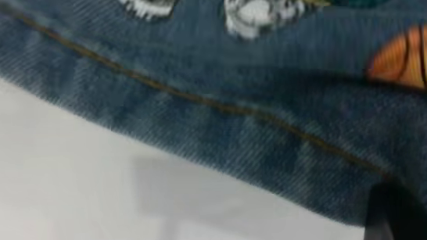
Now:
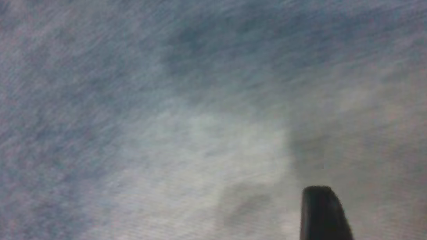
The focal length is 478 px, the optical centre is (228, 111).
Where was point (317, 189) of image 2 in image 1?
on the gripper
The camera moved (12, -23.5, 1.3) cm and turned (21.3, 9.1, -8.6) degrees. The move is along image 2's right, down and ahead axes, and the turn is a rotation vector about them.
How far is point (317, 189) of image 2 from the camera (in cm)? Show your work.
In image 1: it moves with the camera, so can't triangulate
Depth ≈ 12.3 cm
